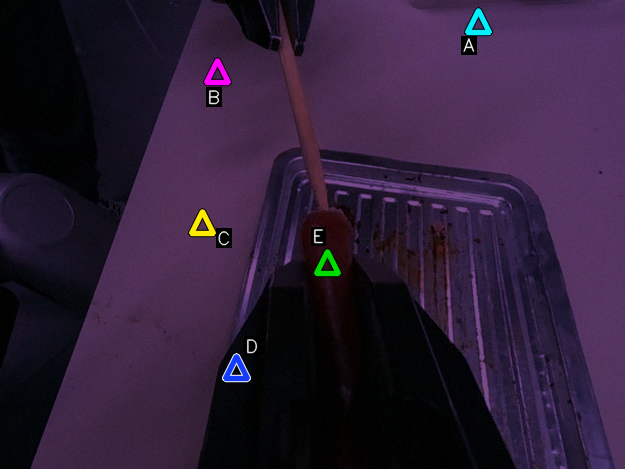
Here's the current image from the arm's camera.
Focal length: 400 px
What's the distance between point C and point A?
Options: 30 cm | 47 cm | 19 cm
30 cm
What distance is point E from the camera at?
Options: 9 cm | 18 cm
9 cm
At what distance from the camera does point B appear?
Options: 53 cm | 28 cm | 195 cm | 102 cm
28 cm
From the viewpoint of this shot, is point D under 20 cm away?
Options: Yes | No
Yes
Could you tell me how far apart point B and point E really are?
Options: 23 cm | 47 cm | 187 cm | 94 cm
23 cm
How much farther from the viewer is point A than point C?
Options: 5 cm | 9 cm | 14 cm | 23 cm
14 cm
